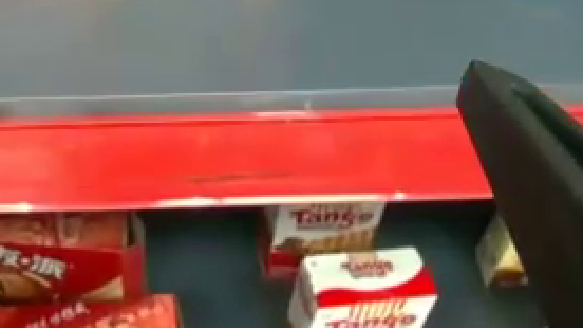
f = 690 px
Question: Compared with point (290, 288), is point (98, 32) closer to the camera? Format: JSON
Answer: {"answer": true}

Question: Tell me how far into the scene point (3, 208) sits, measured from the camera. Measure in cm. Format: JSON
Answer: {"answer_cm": 28.9}

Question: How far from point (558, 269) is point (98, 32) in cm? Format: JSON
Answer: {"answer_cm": 26.8}

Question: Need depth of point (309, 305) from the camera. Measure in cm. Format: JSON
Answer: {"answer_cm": 60.7}

